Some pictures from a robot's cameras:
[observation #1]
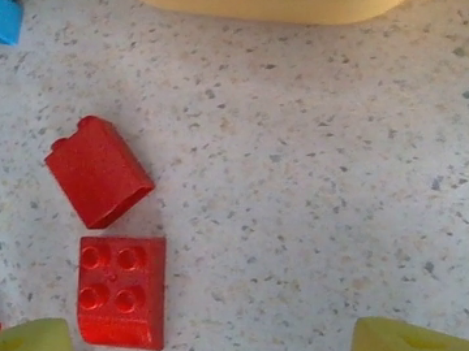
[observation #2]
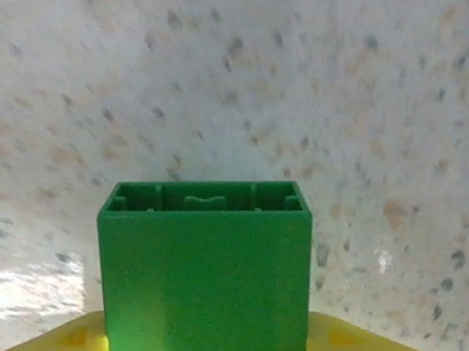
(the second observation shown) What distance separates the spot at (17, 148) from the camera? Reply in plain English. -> Its depth is about 10.0 cm.
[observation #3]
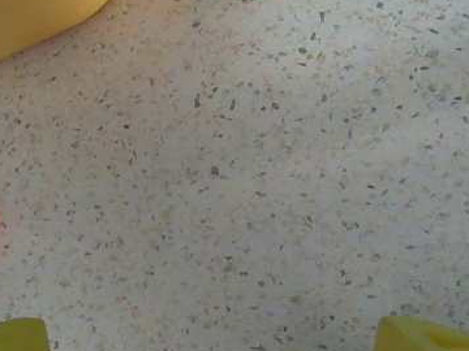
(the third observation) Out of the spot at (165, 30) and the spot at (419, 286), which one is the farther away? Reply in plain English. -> Farther: the spot at (165, 30)
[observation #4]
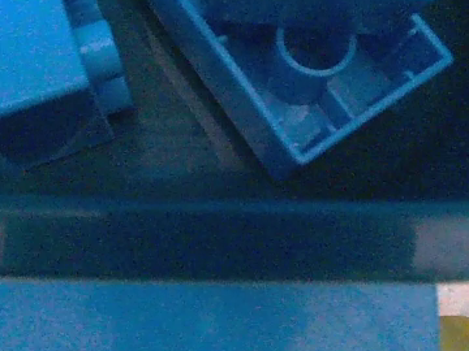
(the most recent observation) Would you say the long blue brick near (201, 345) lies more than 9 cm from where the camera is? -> nope
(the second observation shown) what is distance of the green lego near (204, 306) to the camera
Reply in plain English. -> Looks like 7.9 cm.
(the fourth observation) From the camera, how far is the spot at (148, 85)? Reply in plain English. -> Close to 10.1 cm.
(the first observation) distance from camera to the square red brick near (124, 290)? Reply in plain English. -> The square red brick near (124, 290) sits about 19.7 cm away.
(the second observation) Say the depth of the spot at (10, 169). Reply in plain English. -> 10.1 cm from the camera.
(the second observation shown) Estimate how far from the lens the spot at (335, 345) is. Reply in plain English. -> Looks like 7.9 cm.
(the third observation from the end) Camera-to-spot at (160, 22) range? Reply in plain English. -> About 9.5 cm from the camera.
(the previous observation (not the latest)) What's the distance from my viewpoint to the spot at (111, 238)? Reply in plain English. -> That's 21.5 cm.
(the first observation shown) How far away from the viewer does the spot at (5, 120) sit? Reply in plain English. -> I'd say 24.2 cm.
